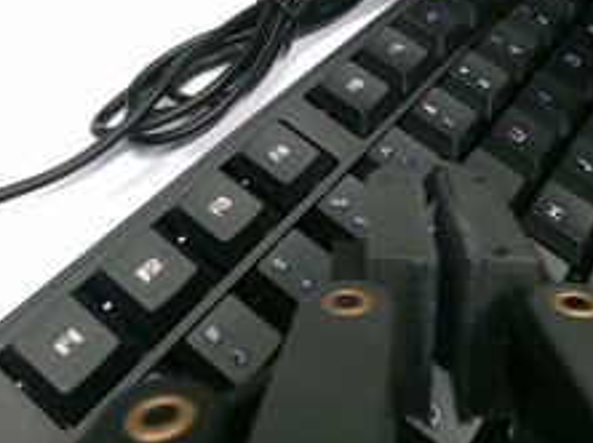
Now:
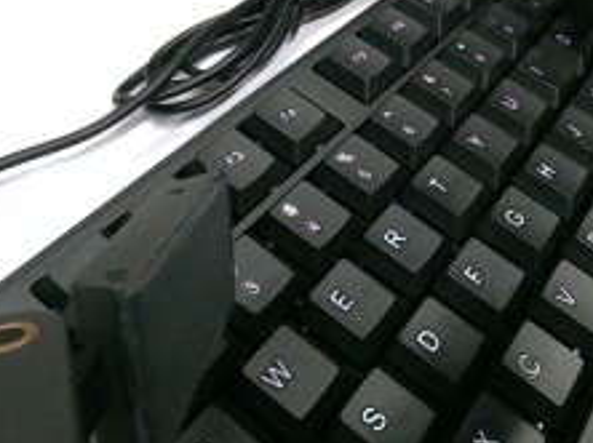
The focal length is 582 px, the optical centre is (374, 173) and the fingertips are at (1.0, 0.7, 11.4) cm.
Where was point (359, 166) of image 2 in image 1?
[354, 212]
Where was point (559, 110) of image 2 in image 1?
[568, 141]
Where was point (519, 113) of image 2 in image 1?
[526, 145]
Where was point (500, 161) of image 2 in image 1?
[506, 201]
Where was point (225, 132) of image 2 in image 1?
[211, 174]
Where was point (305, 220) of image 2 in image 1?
[296, 275]
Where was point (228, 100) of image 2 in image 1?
[216, 126]
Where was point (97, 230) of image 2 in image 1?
[69, 290]
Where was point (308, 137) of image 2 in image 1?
[299, 178]
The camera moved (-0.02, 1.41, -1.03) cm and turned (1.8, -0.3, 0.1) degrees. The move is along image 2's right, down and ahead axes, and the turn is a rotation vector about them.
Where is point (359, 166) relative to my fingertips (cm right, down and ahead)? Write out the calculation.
Match in image 1: (354, 212)
Lens distortion: small
With the camera's turn undone = (354, 212) rotated by (-1.8, 0.3, -0.1) degrees = (357, 230)
Shift in y = 230 - 166 = 64 px
Pixels from centre = 230 - 173 = 57 px
Depth = (focal length * move down - pixels from centre * move ahead) / shift = (582 * 1.41 - 57 * (-1.03)) / 64 = (820.62 - (-58.71)) / 64 = 879.33 / 64 = 13.7 cm
Right of the camera = (x - centre x) * depth / focal length = (359 - 374) * 13.7 / 582 = -0.4 cm
Down from the camera = (y - centre y) * depth / focal length = (166 - 173) * 13.7 / 582 = -0.2 cm
Offset = (right, down, depth) - fingertips = (-0.4, -0.2, 13.7) - (1.0, 0.7, 11.4) = (-1.4, -0.9, 2.3) cm
Between the fingers? no
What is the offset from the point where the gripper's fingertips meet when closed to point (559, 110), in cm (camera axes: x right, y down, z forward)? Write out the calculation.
Match in image 1: (568, 141)
Lens distortion: small
With the camera's turn undone = (568, 141) rotated by (-1.8, 0.3, -0.1) degrees = (571, 159)
Shift in y = 159 - 110 = 49 px
Pixels from centre = 159 - 173 = -14 px
Depth = (focal length * move down - pixels from centre * move ahead) / shift = (582 * 1.41 - (-14) * (-1.03)) / 49 = (820.62 - 14.42) / 49 = 806.2 / 49 = 16.5 cm
Right of the camera = (x - centre x) * depth / focal length = (559 - 374) * 16.5 / 582 = 5.2 cm
Down from the camera = (y - centre y) * depth / focal length = (110 - 173) * 16.5 / 582 = -1.8 cm
Offset = (right, down, depth) - fingertips = (5.2, -1.8, 16.5) - (1.0, 0.7, 11.4) = (4.2, -2.5, 5.1) cm
Between the fingers? no
